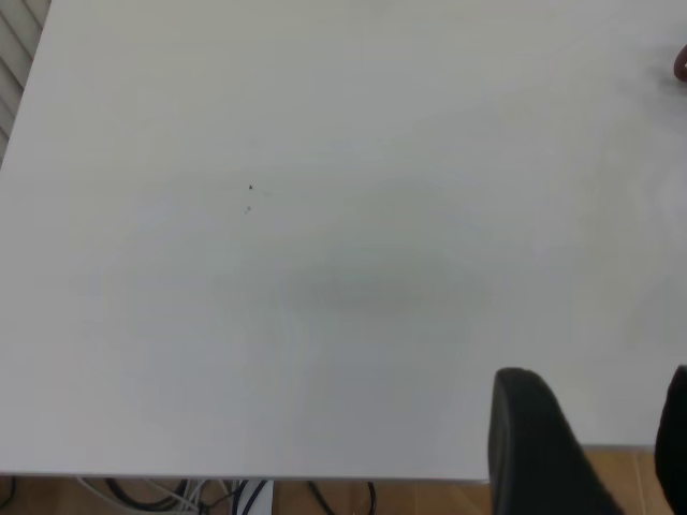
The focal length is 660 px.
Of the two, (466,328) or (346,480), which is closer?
(346,480)

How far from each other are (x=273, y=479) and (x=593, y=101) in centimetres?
41.4

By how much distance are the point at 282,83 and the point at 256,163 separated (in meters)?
0.09

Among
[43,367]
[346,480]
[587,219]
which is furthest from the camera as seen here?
[587,219]

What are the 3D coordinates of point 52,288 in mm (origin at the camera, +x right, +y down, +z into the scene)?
(-232, 18, 516)

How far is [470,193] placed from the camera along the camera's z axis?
1.780 ft

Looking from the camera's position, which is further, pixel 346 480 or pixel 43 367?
pixel 43 367

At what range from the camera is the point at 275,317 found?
49.8 centimetres

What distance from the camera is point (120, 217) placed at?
0.54m

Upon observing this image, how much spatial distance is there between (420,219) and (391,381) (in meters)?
0.14

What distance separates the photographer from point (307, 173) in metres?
0.56

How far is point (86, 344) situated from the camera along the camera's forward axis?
49.3cm

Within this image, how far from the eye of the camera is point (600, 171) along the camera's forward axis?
1.798ft

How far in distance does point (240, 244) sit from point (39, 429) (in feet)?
0.64

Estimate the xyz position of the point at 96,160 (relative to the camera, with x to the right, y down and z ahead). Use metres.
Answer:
(-0.219, -0.091, 0.570)

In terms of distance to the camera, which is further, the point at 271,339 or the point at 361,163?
the point at 361,163

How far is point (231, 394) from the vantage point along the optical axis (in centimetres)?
47.2

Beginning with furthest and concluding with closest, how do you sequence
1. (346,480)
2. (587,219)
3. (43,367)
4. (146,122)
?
1. (146,122)
2. (587,219)
3. (43,367)
4. (346,480)

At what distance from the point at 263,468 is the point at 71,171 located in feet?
1.00

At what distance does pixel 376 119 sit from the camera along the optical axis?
22.86 inches

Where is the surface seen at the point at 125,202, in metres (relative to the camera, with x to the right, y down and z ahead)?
(-0.187, -0.053, 0.549)

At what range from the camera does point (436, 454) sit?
0.45m

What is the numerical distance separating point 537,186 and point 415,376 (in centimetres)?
19.3
